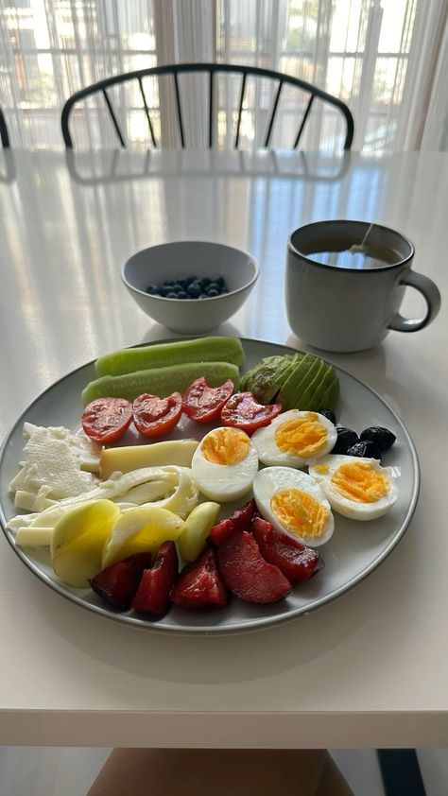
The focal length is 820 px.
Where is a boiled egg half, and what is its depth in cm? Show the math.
Pixel: (356, 485)
Endpoints: (310, 467), (395, 500)
Size in pixels = √((395 - 310)² + (500 - 467)²) = 91 px
Real size ≈ 5.7 cm
Depth = focal length · real size / size in pixels = 820 · 5.7 / 91 = 51.4 cm
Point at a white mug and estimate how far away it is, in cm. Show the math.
Pixel: (352, 285)
Endpoints: (287, 275), (439, 298)
Size in pixels = √((439 - 287)² + (298 - 275)²) = 154 px
Real size ≈ 11.9 cm
Depth = focal length · real size / size in pixels = 820 · 11.9 / 154 = 63.4 cm
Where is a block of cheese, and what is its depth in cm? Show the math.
Pixel: (146, 456)
Endpoints: (99, 463), (196, 448)
Size in pixels = √((196 - 99)² + (463 - 448)²) = 98 px
Real size ≈ 6.3 cm
Depth = focal length · real size / size in pixels = 820 · 6.3 / 98 = 52.7 cm
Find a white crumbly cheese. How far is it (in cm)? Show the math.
Pixel: (54, 467)
Endpoints: (14, 499), (88, 440)
Size in pixels = √((88 - 14)² + (499 - 440)²) = 95 px
Real size ≈ 6.0 cm
Depth = focal length · real size / size in pixels = 820 · 6.0 / 95 = 51.8 cm
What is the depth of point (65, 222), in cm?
89.7
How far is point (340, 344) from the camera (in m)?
0.656
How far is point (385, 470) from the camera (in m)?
0.522
